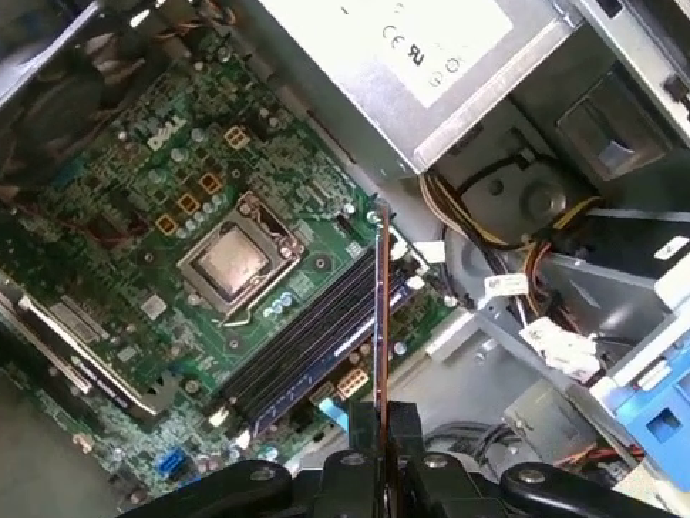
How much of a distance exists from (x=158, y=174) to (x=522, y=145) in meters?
0.226

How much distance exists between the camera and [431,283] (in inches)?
13.98

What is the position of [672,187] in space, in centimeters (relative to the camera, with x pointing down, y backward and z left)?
(-3.1, -24.4, -14.2)

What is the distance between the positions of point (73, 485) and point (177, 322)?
0.115 meters

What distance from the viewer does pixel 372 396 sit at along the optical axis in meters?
0.370

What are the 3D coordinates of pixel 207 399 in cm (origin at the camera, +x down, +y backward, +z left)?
(8.9, -35.3, 8.8)

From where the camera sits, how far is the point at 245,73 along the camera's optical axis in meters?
0.337

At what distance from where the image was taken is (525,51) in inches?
8.03

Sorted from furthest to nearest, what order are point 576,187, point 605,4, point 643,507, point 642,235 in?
1. point 576,187
2. point 642,235
3. point 605,4
4. point 643,507

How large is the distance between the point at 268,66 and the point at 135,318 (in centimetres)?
17.4

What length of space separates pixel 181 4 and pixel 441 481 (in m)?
0.280

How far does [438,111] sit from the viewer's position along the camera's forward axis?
204 mm

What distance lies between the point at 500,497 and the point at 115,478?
0.316 meters

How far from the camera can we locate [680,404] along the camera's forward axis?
209 millimetres

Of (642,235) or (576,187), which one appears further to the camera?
(576,187)

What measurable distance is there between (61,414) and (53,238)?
113 millimetres

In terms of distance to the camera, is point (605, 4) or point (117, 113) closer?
point (605, 4)

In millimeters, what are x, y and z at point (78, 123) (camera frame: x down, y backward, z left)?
(-63, -261, 124)

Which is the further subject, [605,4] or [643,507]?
[605,4]

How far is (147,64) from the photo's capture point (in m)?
0.267

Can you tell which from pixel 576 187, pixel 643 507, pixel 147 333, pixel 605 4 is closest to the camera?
pixel 643 507

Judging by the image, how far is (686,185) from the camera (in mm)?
231

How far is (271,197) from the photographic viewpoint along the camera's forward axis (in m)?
0.345
